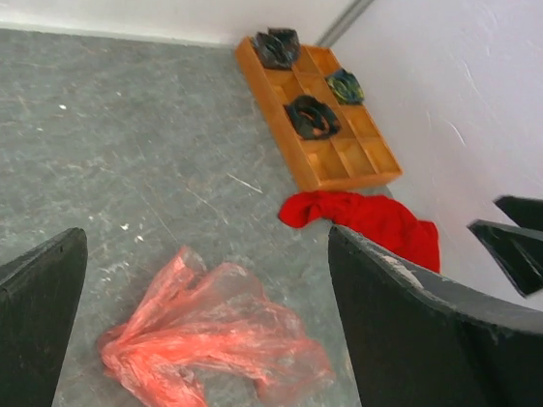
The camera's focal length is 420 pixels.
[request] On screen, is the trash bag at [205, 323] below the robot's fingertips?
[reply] Yes.
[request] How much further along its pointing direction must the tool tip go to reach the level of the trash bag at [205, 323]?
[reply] Roughly 10.1 cm.
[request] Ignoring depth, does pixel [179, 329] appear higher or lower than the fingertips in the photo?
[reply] Lower.
